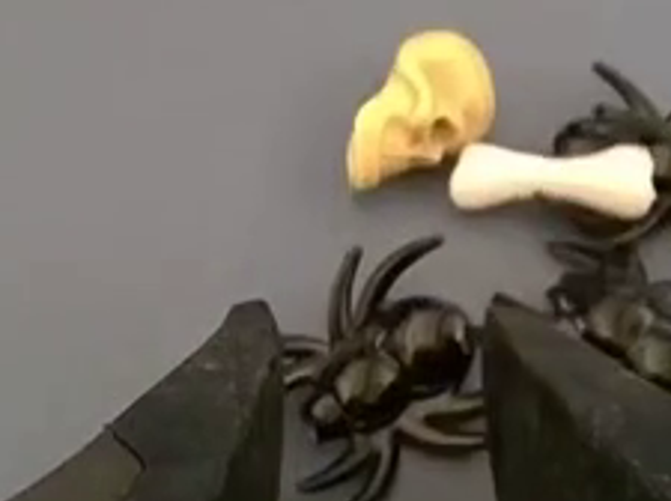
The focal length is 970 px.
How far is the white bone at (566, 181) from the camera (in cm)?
11.8
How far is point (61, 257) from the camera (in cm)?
12.7
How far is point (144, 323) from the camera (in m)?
0.12
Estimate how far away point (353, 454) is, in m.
0.11
